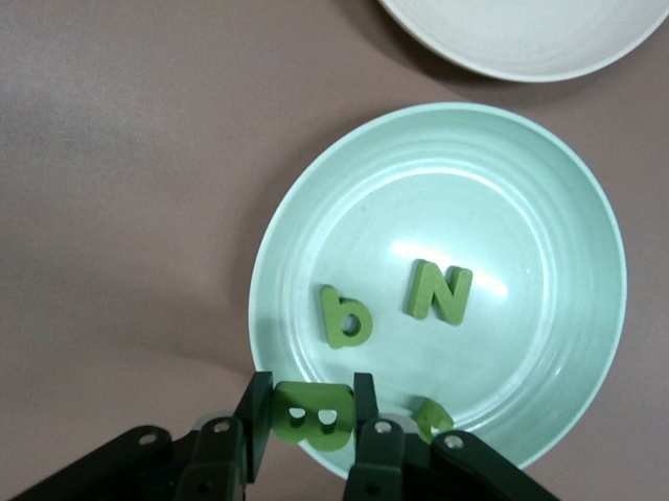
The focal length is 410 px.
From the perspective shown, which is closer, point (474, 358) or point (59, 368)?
point (59, 368)

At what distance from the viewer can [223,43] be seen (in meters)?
0.192

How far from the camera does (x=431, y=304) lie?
22.0cm

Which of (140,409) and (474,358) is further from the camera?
(474,358)

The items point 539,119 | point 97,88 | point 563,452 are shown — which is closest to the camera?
point 97,88

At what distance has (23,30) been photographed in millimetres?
177

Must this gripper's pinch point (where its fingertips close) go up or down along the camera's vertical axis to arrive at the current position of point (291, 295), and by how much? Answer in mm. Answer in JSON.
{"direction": "up", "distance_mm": 42}

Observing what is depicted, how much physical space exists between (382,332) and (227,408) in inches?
3.57

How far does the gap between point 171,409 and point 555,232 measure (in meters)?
0.226

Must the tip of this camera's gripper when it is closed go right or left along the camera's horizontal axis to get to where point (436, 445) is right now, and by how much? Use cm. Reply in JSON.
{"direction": "right", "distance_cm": 3.7}

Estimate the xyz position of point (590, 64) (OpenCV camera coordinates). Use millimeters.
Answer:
(126, -95, 200)

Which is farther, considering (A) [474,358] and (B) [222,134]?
(A) [474,358]

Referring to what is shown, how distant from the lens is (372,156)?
0.638ft

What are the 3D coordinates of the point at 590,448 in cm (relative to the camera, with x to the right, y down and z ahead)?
(16.1, 12.4, 25.7)

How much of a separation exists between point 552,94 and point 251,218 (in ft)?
0.591

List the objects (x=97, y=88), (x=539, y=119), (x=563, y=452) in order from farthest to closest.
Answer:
(x=563, y=452) → (x=539, y=119) → (x=97, y=88)

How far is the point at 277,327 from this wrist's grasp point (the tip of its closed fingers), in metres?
0.046

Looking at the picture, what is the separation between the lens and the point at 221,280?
0.204m

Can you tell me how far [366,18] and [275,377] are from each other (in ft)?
0.601

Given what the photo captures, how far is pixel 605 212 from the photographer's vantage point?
0.207 metres

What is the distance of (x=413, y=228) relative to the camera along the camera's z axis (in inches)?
8.43

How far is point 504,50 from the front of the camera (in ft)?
0.695

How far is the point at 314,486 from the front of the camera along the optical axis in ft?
0.738

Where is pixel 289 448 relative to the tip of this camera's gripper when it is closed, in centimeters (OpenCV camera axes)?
(-1.6, 4.3, 5.6)

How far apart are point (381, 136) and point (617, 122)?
0.153 metres

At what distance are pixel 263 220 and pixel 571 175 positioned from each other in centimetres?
15.9

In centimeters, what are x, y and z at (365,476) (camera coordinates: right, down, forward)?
(0.6, 5.0, 9.2)
